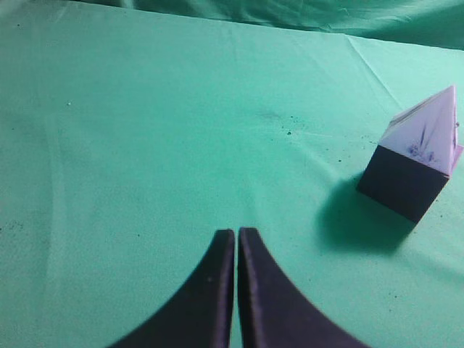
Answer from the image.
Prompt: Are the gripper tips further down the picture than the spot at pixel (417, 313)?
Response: No.

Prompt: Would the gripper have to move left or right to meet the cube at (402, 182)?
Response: The cube at (402, 182)? right.

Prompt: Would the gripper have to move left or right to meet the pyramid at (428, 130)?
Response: The pyramid at (428, 130)? right.

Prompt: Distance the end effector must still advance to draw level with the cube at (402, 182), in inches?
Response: 7.6 inches or so.

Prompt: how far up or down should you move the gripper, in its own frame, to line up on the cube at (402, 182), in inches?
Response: You'd move 2.4 inches down.

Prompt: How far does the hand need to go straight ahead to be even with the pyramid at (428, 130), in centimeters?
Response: It's 20.1 centimeters.

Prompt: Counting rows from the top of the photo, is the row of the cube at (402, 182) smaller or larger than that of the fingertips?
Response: The row number is smaller for the cube at (402, 182).

